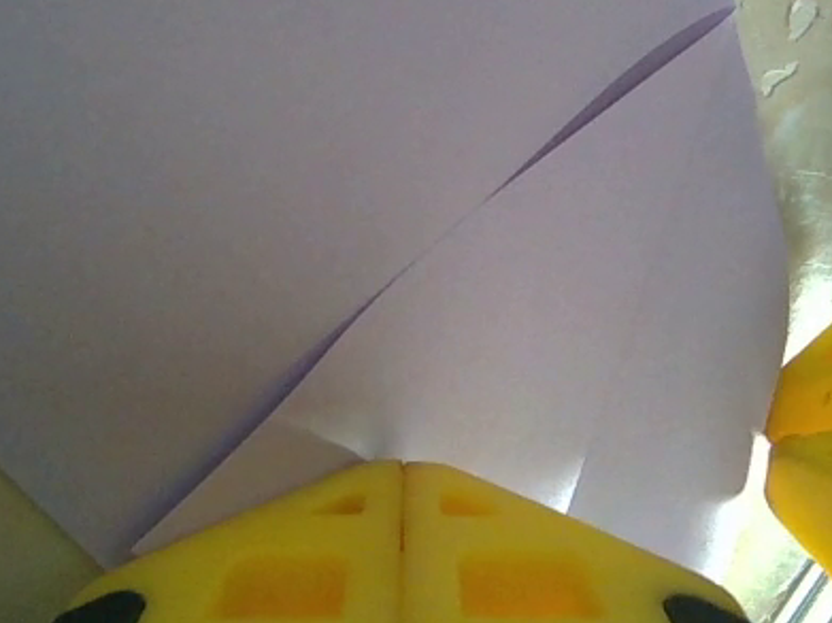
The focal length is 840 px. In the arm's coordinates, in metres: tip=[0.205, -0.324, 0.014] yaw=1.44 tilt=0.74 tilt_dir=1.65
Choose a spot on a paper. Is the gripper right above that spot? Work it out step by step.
Paper: pixel (160, 1)
Where the gripper would land: (392, 499)
Offset right in the picture ≈ -0.024 m
Offset up in the picture ≈ 0.056 m
Picture right, in the arm's axes = (cos(yaw), sin(yaw)) = (cos(1.44), sin(1.44)) = (0.130, 0.991)
Picture up, in the arm's axes = (-sin(yaw), cos(yaw)) = (-0.991, 0.130)
Move = offset right · picture right + offset up · picture up = -0.024 · (0.130, 0.991) + 0.056 · (-0.991, 0.130) = (-0.059, -0.017) m
Target = tip + move = (0.205, -0.324) + (-0.059, -0.017) = (0.146, -0.341) m
Distance to move = √((-0.059)² + (-0.017)²) = 0.061 m
Lined up (within 0.02 m)? 0.061 ≥ 0.02, so no
